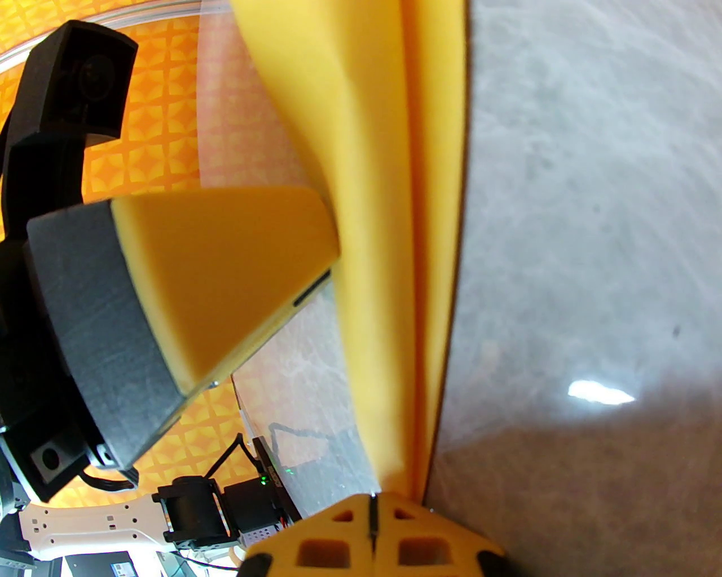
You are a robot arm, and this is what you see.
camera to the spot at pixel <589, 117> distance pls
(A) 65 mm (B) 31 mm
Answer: B
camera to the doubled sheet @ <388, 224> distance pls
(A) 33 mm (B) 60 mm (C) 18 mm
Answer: B
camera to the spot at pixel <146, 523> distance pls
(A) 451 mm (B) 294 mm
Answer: B
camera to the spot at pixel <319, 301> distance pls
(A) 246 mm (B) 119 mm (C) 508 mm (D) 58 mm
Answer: B
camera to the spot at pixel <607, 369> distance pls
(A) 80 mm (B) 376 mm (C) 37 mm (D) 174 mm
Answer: C
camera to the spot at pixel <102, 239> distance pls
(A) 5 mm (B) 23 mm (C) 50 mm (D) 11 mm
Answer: C
